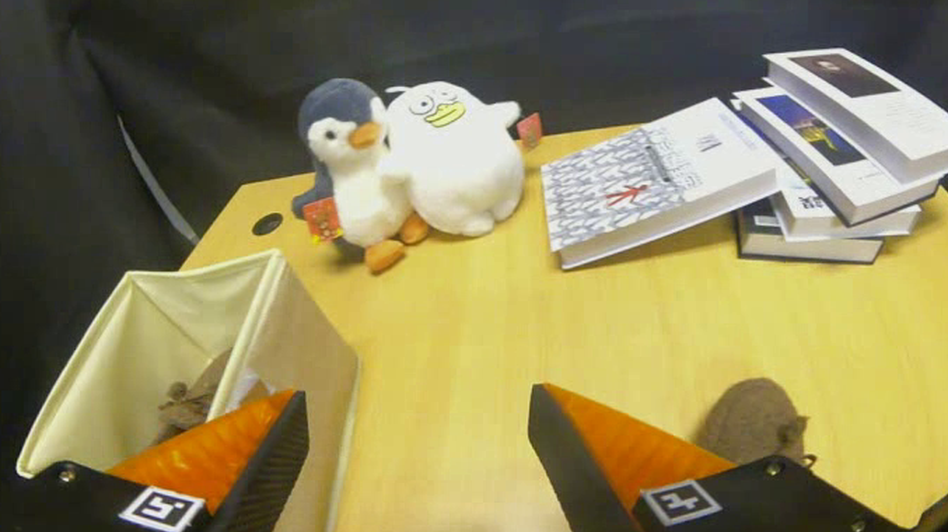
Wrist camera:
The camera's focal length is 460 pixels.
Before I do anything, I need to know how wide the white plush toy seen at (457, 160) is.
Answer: About 14.8 cm.
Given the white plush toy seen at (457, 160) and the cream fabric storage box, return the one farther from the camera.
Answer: The white plush toy.
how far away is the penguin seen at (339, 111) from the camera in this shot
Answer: About 46.1 cm.
